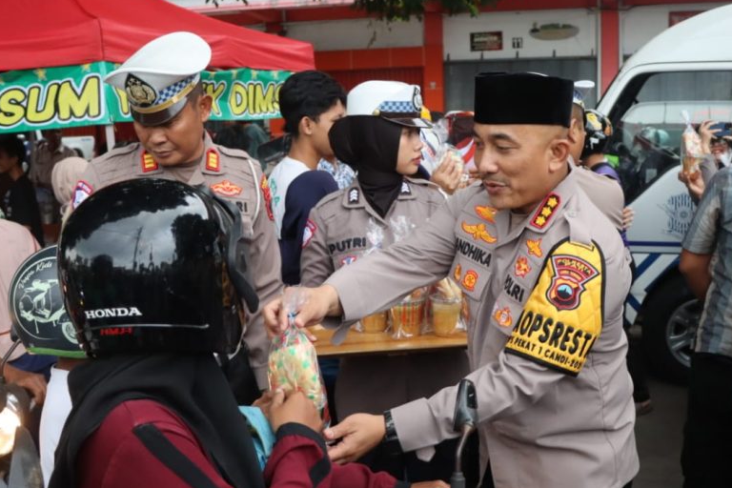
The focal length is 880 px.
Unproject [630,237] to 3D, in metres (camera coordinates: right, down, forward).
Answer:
(2.00, -0.05, 6.57)

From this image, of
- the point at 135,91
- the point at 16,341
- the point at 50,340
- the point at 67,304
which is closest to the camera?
the point at 67,304

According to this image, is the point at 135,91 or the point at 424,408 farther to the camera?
the point at 135,91

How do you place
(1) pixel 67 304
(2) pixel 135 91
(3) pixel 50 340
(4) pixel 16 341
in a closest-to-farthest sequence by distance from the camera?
(1) pixel 67 304 < (3) pixel 50 340 < (4) pixel 16 341 < (2) pixel 135 91

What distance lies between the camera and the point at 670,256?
6427 millimetres

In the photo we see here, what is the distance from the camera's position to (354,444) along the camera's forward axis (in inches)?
85.5

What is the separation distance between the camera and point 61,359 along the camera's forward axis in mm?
2153

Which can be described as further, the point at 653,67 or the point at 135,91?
the point at 653,67

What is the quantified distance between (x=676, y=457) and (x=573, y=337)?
3.62m

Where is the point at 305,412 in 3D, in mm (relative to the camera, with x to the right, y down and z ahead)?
(-123, 344, 1780)

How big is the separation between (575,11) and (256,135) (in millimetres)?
9609

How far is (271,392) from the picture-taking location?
2177 mm

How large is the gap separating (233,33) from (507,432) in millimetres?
5911

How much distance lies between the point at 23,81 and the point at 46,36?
347 millimetres

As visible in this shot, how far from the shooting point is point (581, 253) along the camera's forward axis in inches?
90.8

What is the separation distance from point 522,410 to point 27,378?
193cm

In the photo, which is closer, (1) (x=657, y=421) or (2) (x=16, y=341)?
(2) (x=16, y=341)

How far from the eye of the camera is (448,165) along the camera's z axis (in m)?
4.49

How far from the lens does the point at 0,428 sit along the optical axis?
2.75 metres

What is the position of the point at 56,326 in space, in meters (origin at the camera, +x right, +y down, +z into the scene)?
(-0.75, 0.20, 2.14)

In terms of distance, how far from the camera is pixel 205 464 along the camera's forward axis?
4.91 ft

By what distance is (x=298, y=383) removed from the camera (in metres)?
2.28

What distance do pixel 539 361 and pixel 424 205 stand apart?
5.46 ft
